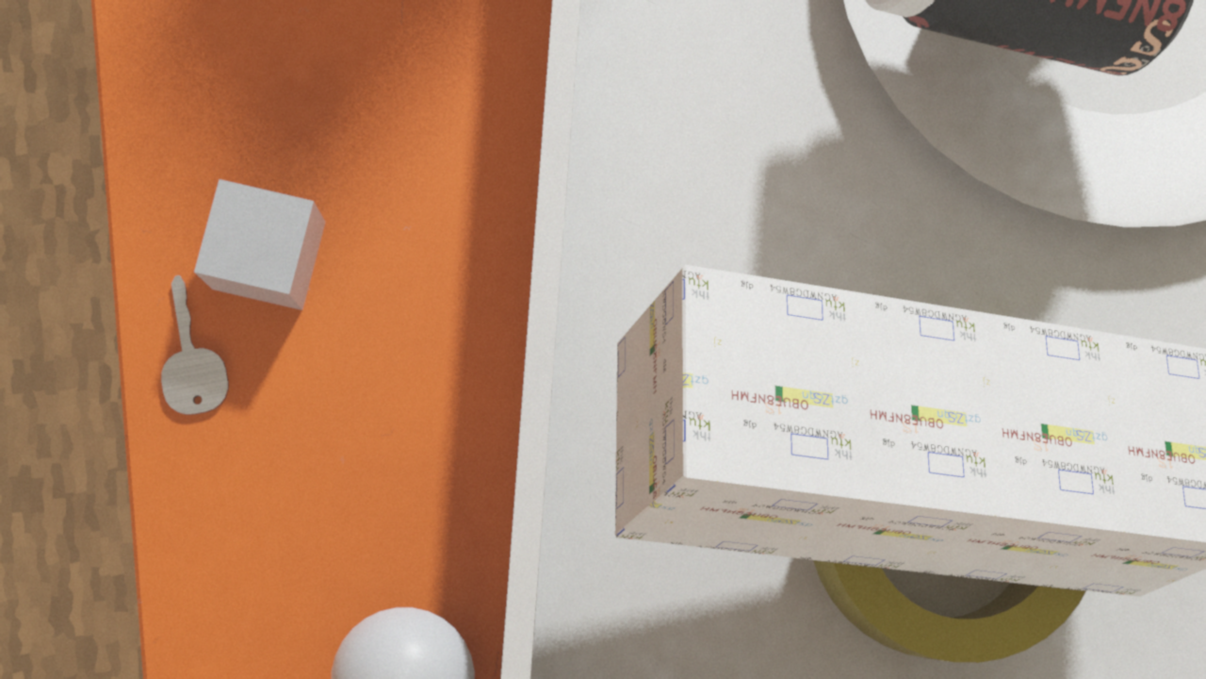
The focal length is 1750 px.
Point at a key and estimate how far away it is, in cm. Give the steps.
Position in the image: (192, 367)
Endpoints: (177, 275), (200, 413)
Size in pixels = √((200 − 177)² + (413 − 275)²) = 140 px
Actual size ≈ 6.0 cm
Depth = focal length × actual size ÷ size in pixels = 1750 × 6.0 ÷ 140 = 75.0 cm
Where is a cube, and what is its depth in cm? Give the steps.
Position in the image: (260, 244)
Endpoints: (205, 230), (315, 258)
Size in pixels = √((315 − 205)² + (258 − 230)²) = 114 px
Actual size ≈ 4.6 cm
Depth = focal length × actual size ÷ size in pixels = 1750 × 4.6 ÷ 114 = 70.6 cm
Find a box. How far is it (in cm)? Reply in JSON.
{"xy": [908, 437], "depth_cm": 58.8}
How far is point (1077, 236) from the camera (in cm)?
75.7
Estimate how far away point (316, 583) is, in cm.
72.7
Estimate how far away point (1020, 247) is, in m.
0.755
